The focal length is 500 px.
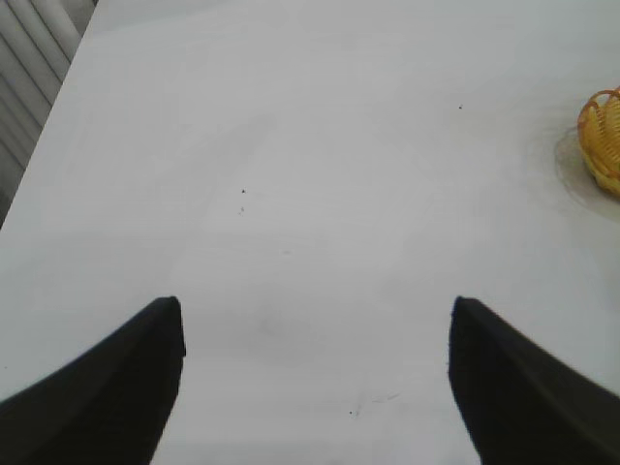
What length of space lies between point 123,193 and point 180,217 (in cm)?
5.9

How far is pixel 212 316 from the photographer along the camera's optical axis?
1.193ft

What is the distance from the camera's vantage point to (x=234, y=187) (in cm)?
43.1

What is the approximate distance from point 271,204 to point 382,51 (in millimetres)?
227

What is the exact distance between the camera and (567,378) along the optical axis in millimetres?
86

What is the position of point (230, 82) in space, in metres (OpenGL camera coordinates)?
(-0.087, 0.139, -0.508)

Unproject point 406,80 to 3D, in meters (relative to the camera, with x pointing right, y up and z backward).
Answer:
(0.091, 0.140, -0.506)

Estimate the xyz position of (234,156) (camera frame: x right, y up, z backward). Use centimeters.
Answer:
(-7.3, 5.7, -45.1)

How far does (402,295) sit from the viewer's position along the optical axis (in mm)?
370

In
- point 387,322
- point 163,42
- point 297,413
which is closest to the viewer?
point 297,413

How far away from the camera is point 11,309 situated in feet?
1.212

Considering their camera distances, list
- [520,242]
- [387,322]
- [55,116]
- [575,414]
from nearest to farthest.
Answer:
1. [575,414]
2. [387,322]
3. [520,242]
4. [55,116]

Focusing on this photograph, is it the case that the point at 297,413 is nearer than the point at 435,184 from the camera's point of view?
Yes

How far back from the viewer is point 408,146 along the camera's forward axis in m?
0.456

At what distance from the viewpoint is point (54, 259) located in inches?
15.46

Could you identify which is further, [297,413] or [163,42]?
[163,42]

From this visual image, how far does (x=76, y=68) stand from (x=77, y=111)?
6.9 centimetres

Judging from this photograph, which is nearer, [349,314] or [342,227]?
[349,314]

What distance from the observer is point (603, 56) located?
1.716 ft

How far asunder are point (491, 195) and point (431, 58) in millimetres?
182

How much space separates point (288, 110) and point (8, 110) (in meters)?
0.354

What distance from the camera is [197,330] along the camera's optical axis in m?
0.358

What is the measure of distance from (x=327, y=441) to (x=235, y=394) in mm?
67
